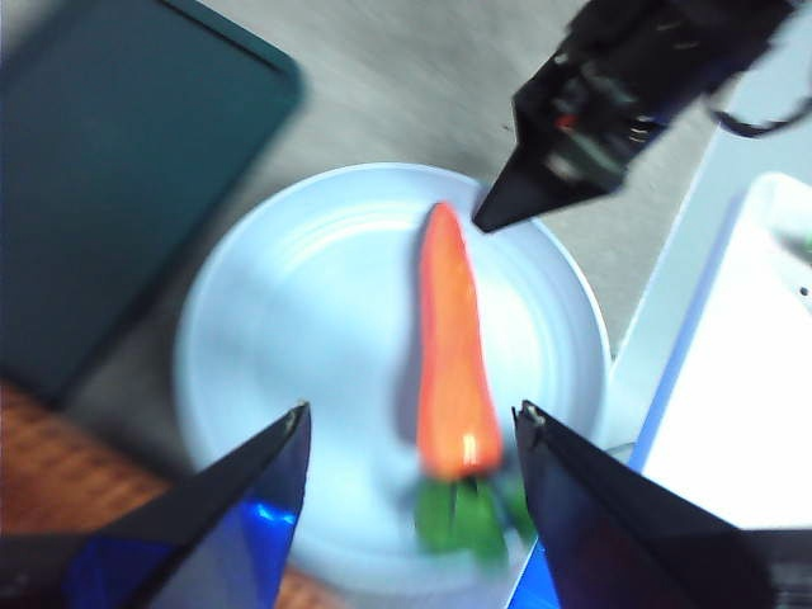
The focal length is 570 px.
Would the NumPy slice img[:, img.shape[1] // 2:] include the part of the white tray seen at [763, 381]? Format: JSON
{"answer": "yes"}

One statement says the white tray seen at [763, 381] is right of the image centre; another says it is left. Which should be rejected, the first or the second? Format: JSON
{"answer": "the second"}

